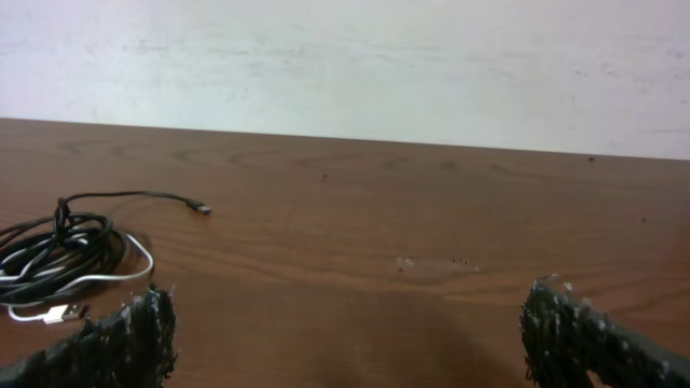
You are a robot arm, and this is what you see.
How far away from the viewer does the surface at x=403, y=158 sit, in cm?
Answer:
The estimated depth of the surface at x=403, y=158 from the camera is 55 cm.
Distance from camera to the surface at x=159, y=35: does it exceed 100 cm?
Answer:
No
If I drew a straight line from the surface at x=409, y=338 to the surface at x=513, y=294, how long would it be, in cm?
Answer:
The distance separating the surface at x=409, y=338 and the surface at x=513, y=294 is roughly 11 cm.
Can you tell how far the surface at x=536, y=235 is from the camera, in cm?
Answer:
Along the camera's viewing axis, the surface at x=536, y=235 is 39 cm out.
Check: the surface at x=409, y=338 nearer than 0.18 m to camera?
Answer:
No
